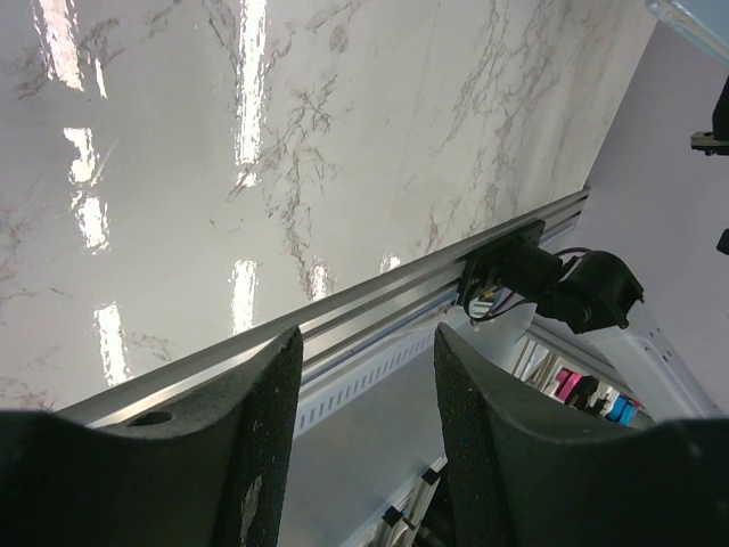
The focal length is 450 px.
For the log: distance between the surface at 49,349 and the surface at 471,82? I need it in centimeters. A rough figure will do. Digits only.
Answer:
31
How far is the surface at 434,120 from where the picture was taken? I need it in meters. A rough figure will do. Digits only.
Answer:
0.32
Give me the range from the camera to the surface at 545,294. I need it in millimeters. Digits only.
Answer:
502
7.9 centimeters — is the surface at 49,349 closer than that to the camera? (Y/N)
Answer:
N
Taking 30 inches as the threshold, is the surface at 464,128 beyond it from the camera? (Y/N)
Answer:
N
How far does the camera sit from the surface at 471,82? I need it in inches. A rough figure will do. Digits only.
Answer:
13
